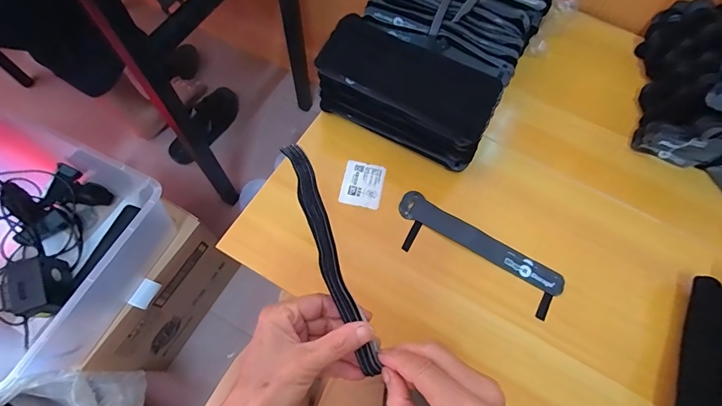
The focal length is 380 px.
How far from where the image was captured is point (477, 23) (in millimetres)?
472

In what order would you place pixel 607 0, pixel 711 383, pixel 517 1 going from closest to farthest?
1. pixel 711 383
2. pixel 517 1
3. pixel 607 0

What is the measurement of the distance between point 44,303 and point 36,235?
14.4cm

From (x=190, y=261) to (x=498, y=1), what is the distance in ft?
2.137

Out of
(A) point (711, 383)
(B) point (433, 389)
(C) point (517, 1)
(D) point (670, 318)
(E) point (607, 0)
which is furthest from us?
(E) point (607, 0)

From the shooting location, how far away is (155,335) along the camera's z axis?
28.39 inches

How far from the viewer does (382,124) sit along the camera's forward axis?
18.72 inches

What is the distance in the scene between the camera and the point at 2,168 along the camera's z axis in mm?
597

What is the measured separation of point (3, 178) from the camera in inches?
23.63

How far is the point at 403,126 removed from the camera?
464 mm

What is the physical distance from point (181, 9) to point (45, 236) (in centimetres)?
43.4

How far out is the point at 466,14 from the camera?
1.549 ft

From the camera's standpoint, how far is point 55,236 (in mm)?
635

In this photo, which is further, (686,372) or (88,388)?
(88,388)

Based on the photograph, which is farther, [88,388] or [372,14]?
[88,388]

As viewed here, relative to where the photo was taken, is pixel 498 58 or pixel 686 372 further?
pixel 498 58

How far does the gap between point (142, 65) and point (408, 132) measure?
0.417 m

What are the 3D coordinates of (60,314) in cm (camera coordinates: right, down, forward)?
(-36.2, 13.4, 45.6)

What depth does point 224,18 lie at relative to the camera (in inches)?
44.31

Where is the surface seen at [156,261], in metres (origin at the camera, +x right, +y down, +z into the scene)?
(-0.343, 0.099, 0.633)

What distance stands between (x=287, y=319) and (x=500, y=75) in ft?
1.219

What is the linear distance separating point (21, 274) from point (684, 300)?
2.834 feet

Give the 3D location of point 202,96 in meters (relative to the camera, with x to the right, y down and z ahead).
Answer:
(-0.466, -0.312, 1.112)
